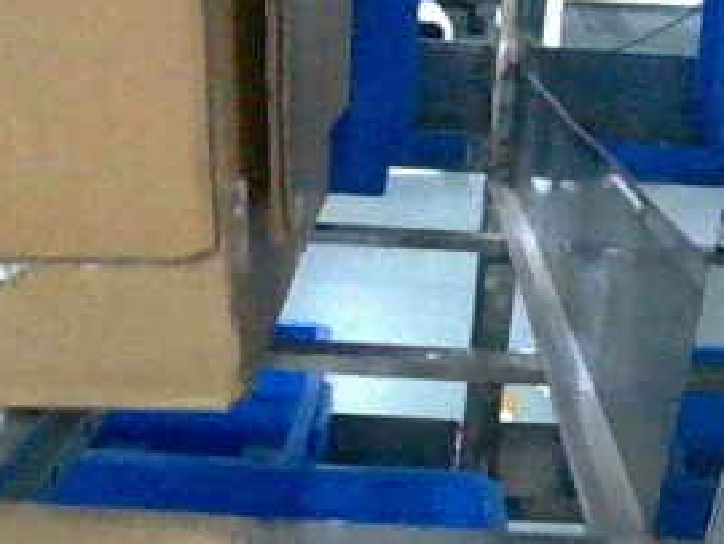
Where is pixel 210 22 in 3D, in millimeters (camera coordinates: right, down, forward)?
(-37, -62, 274)

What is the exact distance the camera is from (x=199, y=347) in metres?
0.30

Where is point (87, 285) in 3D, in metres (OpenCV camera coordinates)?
(-0.074, 0.004, 0.294)

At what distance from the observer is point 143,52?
273 mm

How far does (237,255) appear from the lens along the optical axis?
299mm

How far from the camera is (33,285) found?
0.967 feet

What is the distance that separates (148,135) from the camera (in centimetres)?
28.0

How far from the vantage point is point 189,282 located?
29.4cm

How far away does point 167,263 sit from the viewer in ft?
0.96

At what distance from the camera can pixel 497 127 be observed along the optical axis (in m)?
0.91

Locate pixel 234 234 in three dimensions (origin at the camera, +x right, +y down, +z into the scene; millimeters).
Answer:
(-34, -10, 297)

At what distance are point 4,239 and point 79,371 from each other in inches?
1.63

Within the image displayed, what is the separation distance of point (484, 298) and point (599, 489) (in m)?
0.43

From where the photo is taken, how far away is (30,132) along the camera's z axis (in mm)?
280
